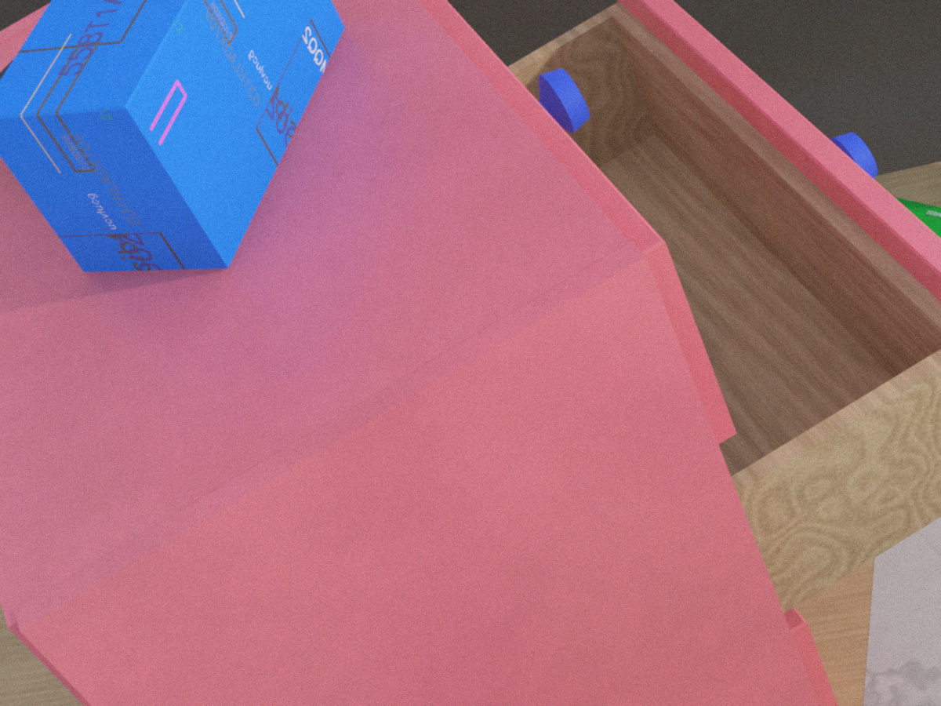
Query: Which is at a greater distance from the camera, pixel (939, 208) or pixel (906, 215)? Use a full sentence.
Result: Of pixel (939, 208) and pixel (906, 215), the more distant from the viewpoint is pixel (939, 208).
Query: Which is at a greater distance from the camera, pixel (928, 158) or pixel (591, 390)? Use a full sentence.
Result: Of pixel (928, 158) and pixel (591, 390), the more distant from the viewpoint is pixel (928, 158).
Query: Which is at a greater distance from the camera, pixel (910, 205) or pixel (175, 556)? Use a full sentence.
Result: Of pixel (910, 205) and pixel (175, 556), the more distant from the viewpoint is pixel (910, 205).
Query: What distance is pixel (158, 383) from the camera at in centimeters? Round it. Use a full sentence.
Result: The camera is separated from pixel (158, 383) by 59 centimeters.
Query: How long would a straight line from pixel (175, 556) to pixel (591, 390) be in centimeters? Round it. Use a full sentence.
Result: Pixel (175, 556) and pixel (591, 390) sit about 15 centimeters from each other.
